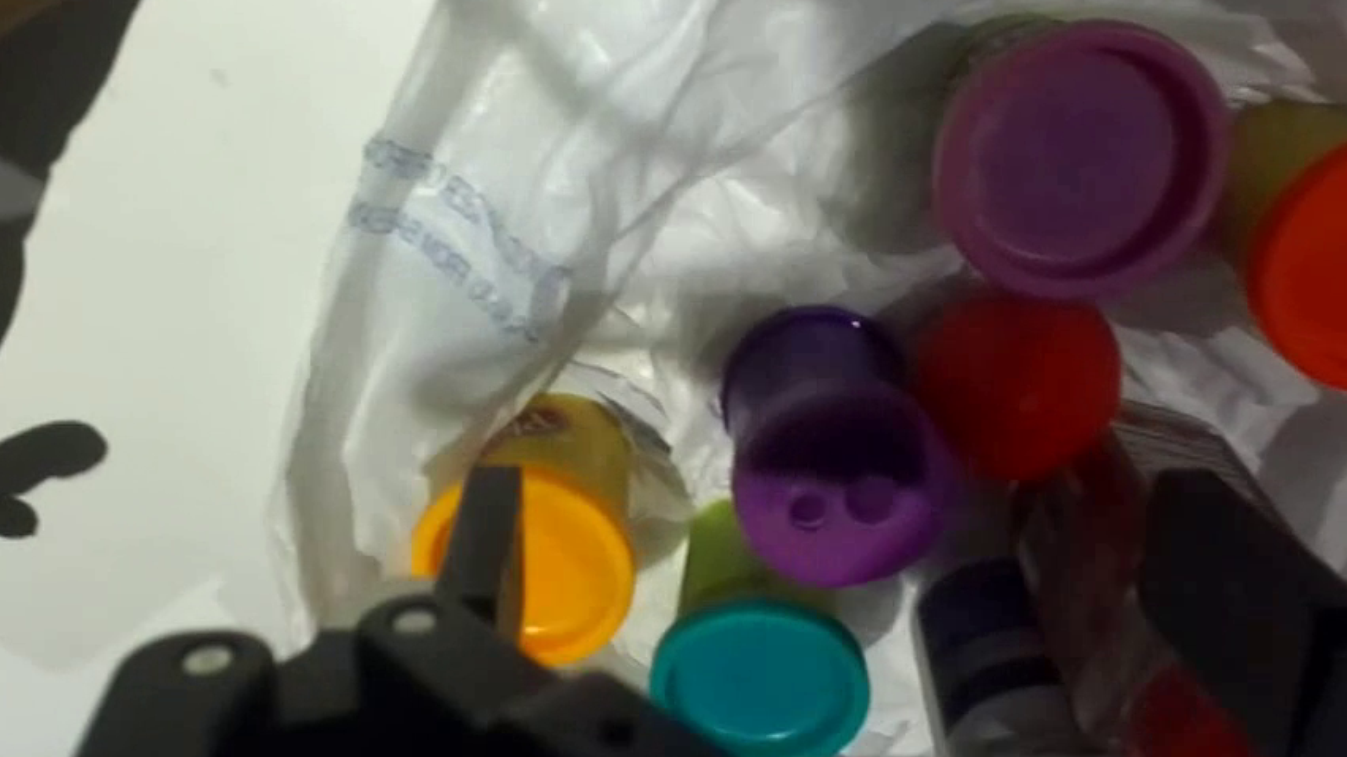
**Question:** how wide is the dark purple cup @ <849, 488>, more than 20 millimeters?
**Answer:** Yes

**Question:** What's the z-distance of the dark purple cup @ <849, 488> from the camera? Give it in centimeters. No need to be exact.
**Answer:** About 24 centimeters

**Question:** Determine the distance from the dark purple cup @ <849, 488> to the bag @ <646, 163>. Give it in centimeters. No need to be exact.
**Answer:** About 8 centimeters

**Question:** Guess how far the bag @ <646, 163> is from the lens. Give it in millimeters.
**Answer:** About 225 millimeters

